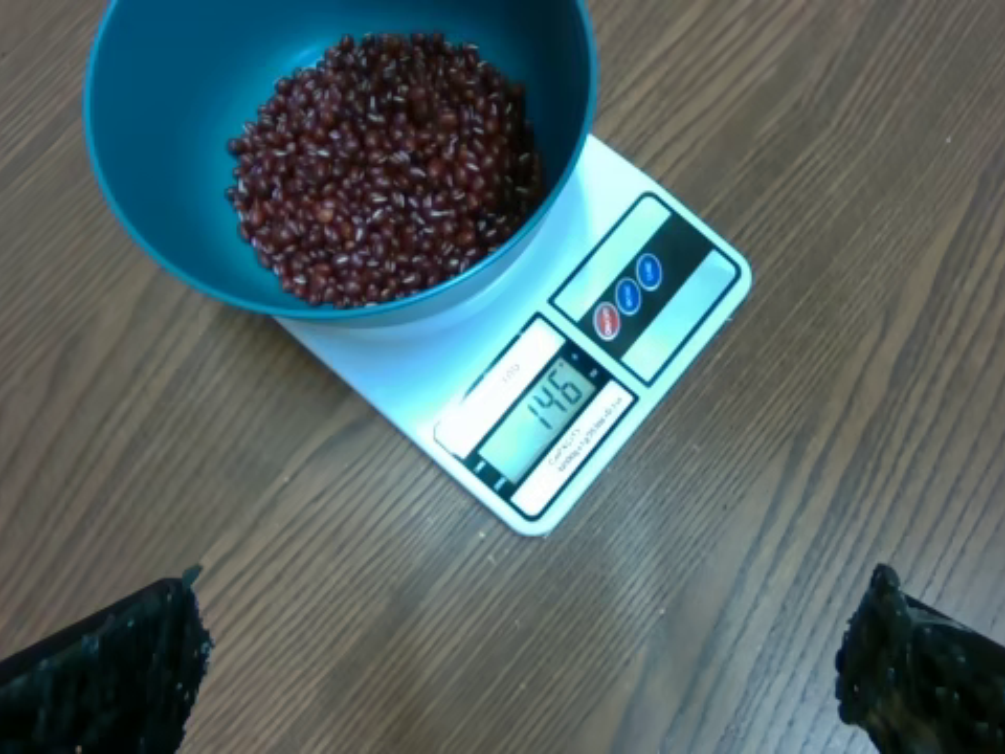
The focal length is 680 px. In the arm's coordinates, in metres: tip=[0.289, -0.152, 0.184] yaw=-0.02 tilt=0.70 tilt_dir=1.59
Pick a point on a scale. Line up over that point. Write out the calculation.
Scale: pixel (576, 388)
Spot straight below the gripper: (546, 574)
Offset right in the picture ≈ 0.013 m
Offset up in the picture ≈ 0.074 m
Picture right, in the arm's axes = (cos(yaw), sin(yaw)) = (cos(-0.02), sin(-0.02)) = (1.000, -0.020)
Picture up, in the arm's axes = (-sin(yaw), cos(yaw)) = (0.020, 1.000)
Move = offset right · picture right + offset up · picture up = 0.013 · (1.000, -0.020) + 0.074 · (0.020, 1.000) = (0.014, 0.074) m
New position = tip + move = (0.289, -0.152) + (0.014, 0.074) = (0.303, -0.078) m
Length of the move = √(0.014² + 0.074²) = 0.075 m
Lined up before the move (within 0.02 m)? 0.075 ≥ 0.02, so no
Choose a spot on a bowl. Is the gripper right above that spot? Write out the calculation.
Bowl: pixel (158, 126)
Spot straight below the gripper: (546, 574)
Offset right in the picture ≈ -0.142 m
Offset up in the picture ≈ 0.157 m
Picture right, in the arm's axes = (cos(yaw), sin(yaw)) = (cos(-0.02), sin(-0.02)) = (1.000, -0.020)
Picture up, in the arm's axes = (-sin(yaw), cos(yaw)) = (0.020, 1.000)
Move = offset right · picture right + offset up · picture up = -0.142 · (1.000, -0.020) + 0.157 · (0.020, 1.000) = (-0.139, 0.160) m
New position = tip + move = (0.289, -0.152) + (-0.139, 0.160) = (0.150, 0.008) m
Length of the move = √((-0.139)² + 0.160²) = 0.212 m
Lined up (within 0.02 m)? 0.212 ≥ 0.02, so no
